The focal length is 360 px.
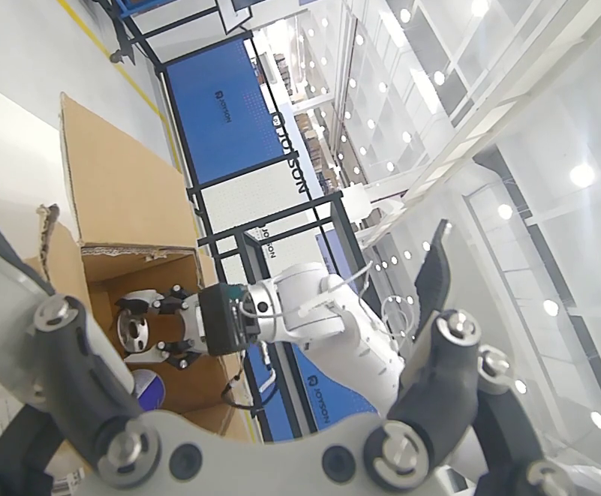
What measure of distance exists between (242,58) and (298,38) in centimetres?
113.5

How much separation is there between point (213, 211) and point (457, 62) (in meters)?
3.69

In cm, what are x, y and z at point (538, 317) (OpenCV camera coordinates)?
(333.0, 97.0, 537.1)

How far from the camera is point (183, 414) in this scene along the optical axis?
519mm

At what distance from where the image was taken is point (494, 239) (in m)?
5.49

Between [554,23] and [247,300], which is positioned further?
[554,23]

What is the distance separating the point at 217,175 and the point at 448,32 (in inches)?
137.74

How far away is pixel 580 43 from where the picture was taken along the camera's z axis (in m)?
4.40

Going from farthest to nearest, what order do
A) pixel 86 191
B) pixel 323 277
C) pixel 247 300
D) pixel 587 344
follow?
pixel 587 344 > pixel 323 277 > pixel 247 300 > pixel 86 191

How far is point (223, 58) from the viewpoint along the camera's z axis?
3609mm

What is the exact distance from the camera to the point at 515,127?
5015mm

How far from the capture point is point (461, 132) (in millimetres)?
4776

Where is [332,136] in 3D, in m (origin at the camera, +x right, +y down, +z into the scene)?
(0.478, -1.626, 5.209)

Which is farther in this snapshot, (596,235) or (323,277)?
(596,235)

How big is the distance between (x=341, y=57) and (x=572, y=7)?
2.73 m

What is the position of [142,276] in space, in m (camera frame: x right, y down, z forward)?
(-0.243, 0.045, 0.538)

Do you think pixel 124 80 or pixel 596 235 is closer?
pixel 124 80

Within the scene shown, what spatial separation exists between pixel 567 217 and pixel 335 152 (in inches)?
121.85

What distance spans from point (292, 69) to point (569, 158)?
3674 mm

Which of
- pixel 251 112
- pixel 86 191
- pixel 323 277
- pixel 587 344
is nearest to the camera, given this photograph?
pixel 86 191

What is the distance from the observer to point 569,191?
466.1 centimetres

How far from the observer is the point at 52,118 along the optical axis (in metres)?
1.57

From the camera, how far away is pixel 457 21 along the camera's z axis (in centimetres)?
432.3
